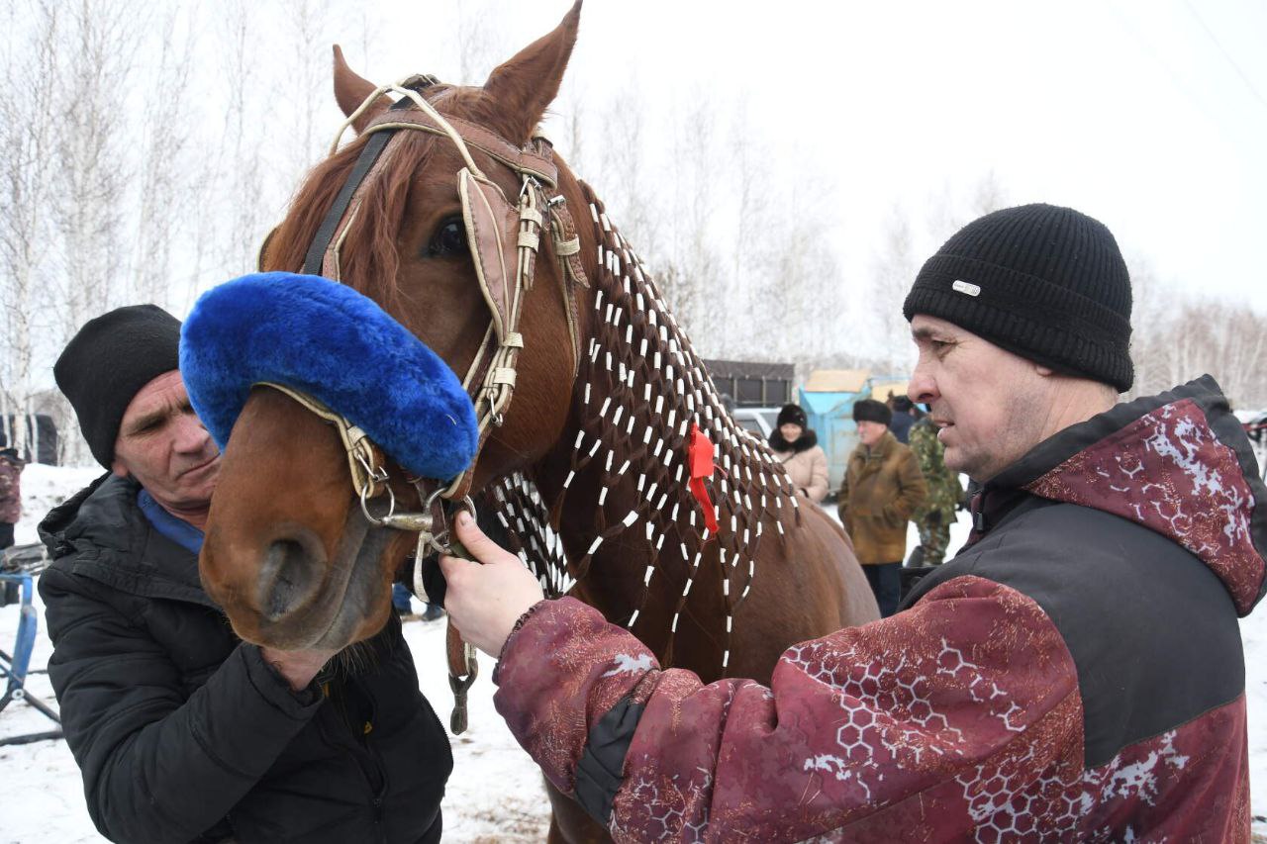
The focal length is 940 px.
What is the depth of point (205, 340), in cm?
75.6
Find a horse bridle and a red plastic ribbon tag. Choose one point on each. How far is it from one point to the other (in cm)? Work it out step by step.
Horse bridle: at (493, 278), depth ≈ 87.6 cm
Red plastic ribbon tag: at (702, 472), depth ≈ 112.4 cm
Offset in the image plane ≈ 28.9 cm
Depth offset = 112.4 − 87.6 = 24.8 cm
Total distance = √(offset in the image plane² + depth offset²) = √(28.9² + 24.8²) = 38.1 cm
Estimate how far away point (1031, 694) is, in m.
0.597
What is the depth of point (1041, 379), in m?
0.770
